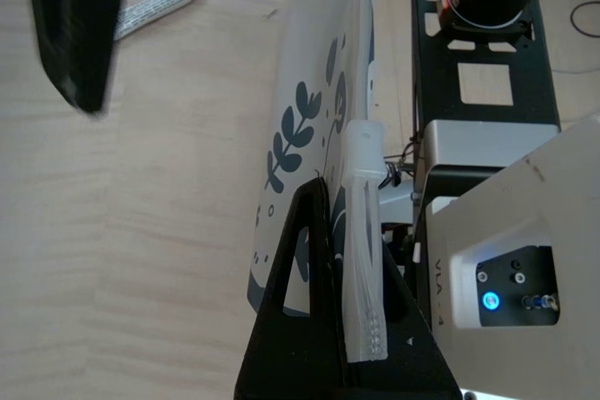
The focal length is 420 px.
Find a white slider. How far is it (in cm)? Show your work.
Pixel: (363, 153)
Endpoints: (363, 120), (364, 361)
Span in pixels = √((364 − 363)² + (361 − 120)²) = 241 px
Actual span ≈ 4.7 cm
Depth = focal length × actual span / span in pixels = 420 × 4.7 / 241 = 8.2 cm
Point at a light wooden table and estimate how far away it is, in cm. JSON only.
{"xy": [12, 225], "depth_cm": 22.5}
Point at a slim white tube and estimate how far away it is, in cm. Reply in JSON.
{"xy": [156, 8], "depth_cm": 26.6}
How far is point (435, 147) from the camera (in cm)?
42.5
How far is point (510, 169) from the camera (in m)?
0.270
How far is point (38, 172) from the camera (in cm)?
23.5
